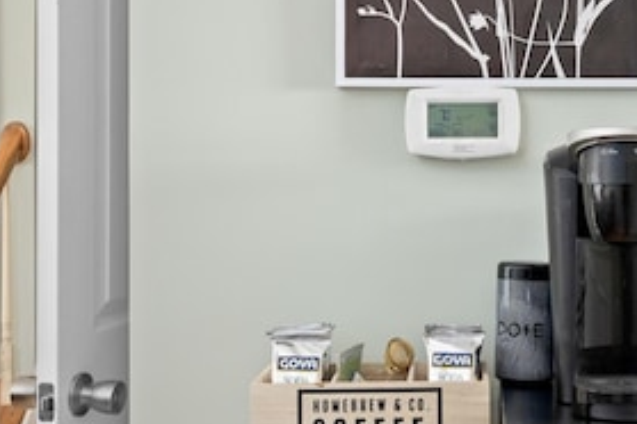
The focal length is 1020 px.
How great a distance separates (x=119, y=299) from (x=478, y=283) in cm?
66

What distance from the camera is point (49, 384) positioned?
5.18 ft

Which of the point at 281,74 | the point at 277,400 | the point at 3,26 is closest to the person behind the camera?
the point at 277,400

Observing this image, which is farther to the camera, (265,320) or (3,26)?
(3,26)

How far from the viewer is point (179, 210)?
61.4 inches

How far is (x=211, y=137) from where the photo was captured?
155 cm

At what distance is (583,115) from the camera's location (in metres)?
1.46

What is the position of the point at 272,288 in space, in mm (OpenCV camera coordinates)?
(-65, 113, 1545)

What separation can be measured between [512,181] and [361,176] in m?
0.22

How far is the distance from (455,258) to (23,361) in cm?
263

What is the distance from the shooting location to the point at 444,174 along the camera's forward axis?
151 centimetres

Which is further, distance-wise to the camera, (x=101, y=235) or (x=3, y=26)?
(x=3, y=26)

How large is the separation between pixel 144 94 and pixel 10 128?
2.27 metres

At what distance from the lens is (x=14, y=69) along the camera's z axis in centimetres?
377

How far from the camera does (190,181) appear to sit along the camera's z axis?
5.10 ft

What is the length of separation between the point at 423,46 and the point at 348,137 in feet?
0.58

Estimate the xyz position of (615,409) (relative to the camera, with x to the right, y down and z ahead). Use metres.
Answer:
(0.34, 0.23, 1.16)

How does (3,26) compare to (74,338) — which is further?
(3,26)

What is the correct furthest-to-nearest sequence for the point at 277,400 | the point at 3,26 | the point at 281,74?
1. the point at 3,26
2. the point at 281,74
3. the point at 277,400

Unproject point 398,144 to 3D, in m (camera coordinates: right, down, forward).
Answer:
(0.12, -0.10, 1.51)

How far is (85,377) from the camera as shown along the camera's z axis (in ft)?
5.46

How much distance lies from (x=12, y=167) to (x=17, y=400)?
2.13m

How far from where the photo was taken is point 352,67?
4.91ft
